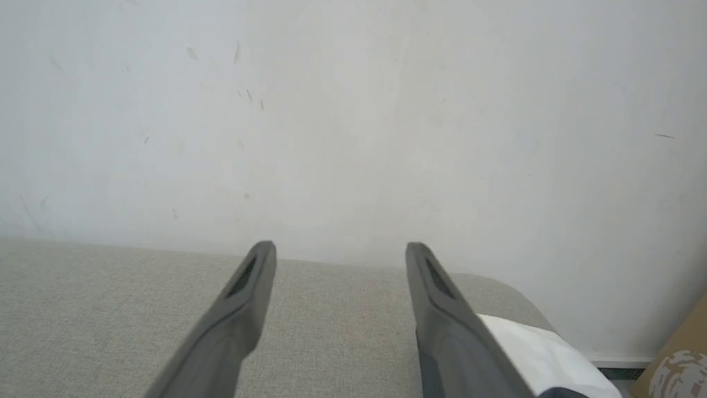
Operator: What's the distance to pixel 545,143 from the camera position, in cm? No need to be exact.
Robot: about 55 cm
Operator: Tell me the distance between the camera and pixel 190,37. (in cm) No need to be exact.
Robot: about 46 cm
Operator: What depth does the camera see pixel 21,224 at, in cm? No need to be exact.
Robot: about 57 cm
Operator: From the camera, how far is pixel 338,275, in cm? No need to be exact.
Robot: about 46 cm
Operator: From the camera's point of view, which is nearer: pixel 585,336 or pixel 632,157?
Robot: pixel 632,157
Operator: What is the distance between the camera and pixel 529,238, in cm? No need to be exact.
Robot: about 63 cm
